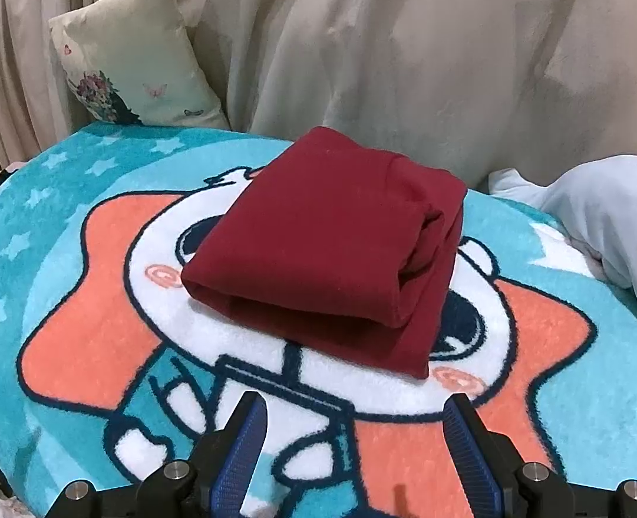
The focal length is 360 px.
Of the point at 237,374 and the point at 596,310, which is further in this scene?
the point at 596,310

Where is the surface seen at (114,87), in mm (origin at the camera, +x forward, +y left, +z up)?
(478, 337, 289)

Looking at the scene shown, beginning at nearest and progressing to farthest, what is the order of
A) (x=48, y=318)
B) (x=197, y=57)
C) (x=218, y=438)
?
(x=218, y=438) → (x=48, y=318) → (x=197, y=57)

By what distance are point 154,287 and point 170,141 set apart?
0.319 metres

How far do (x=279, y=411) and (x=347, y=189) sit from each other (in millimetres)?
181

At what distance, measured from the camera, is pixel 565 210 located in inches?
14.09

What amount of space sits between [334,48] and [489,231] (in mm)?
313

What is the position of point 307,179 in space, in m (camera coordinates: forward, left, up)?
(0.311, 0.010, 0.069)

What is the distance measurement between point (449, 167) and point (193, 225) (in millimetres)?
344

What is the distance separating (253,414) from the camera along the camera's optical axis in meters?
0.102

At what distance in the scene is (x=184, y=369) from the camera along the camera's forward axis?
0.240 meters

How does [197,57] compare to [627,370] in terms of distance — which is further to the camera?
[197,57]

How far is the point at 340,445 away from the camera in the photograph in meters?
0.202

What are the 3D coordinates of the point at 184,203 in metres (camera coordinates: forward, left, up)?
(0.390, 0.152, 0.066)

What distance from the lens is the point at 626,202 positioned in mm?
271

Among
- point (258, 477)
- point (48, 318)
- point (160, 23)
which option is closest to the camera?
point (258, 477)

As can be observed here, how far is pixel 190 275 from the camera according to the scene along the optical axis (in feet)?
0.847

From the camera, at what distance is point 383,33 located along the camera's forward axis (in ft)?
1.278

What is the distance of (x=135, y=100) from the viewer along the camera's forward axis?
1.648 ft

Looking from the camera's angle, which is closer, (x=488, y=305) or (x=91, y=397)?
(x=91, y=397)

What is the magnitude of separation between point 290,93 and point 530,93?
0.334 m

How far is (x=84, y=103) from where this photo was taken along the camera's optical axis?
1.820ft

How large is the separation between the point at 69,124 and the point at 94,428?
715mm
